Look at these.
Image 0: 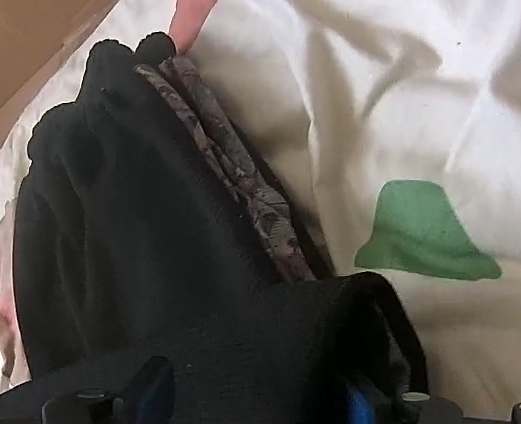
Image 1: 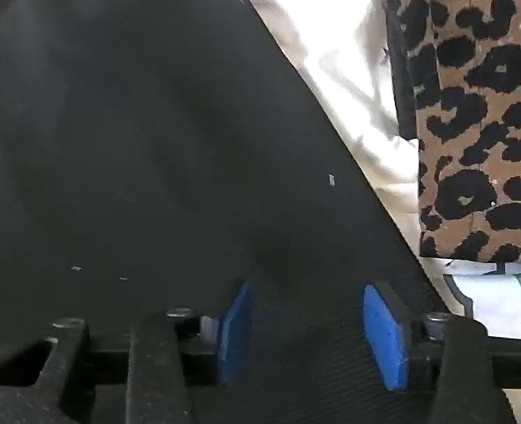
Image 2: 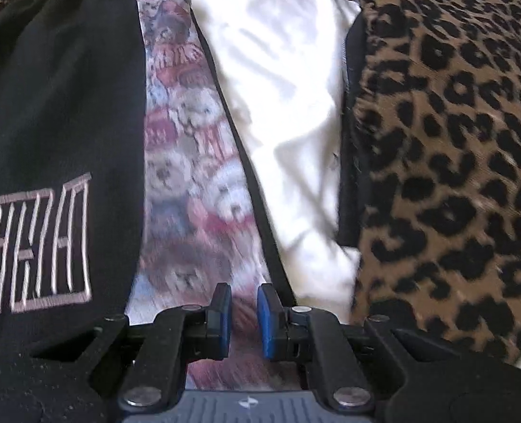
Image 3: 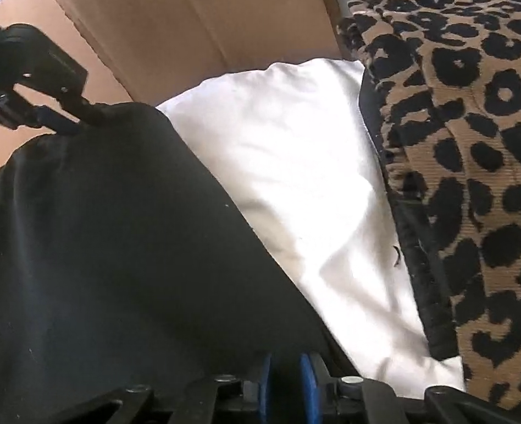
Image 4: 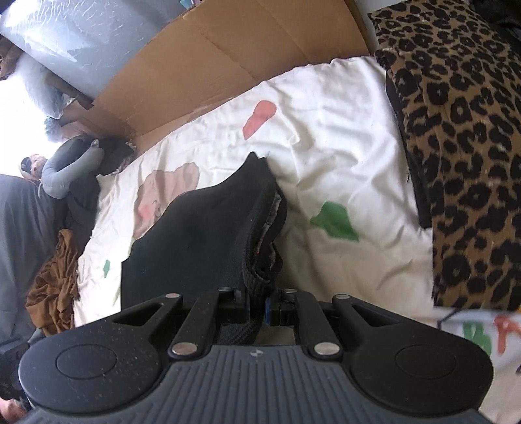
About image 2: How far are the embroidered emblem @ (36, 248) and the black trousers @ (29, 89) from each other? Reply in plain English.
Straight-line distance, the embroidered emblem @ (36, 248) to the black trousers @ (29, 89): 5 inches.
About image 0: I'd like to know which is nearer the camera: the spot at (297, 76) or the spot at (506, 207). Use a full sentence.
Between the spot at (297, 76) and the spot at (506, 207), the one that comes first in depth is the spot at (506, 207).
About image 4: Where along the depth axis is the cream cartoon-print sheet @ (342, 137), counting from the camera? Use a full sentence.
From the lens, the cream cartoon-print sheet @ (342, 137) is about 10 inches away.
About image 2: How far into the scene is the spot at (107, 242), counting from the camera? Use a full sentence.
The spot at (107, 242) is at a depth of 7 inches.
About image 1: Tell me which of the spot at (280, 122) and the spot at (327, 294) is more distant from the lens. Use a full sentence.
For the spot at (280, 122) versus the spot at (327, 294), the deeper object is the spot at (280, 122).
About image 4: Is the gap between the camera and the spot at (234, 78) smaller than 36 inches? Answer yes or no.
Yes.
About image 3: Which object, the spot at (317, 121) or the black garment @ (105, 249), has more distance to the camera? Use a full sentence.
Out of the spot at (317, 121) and the black garment @ (105, 249), the one further from the camera is the spot at (317, 121).
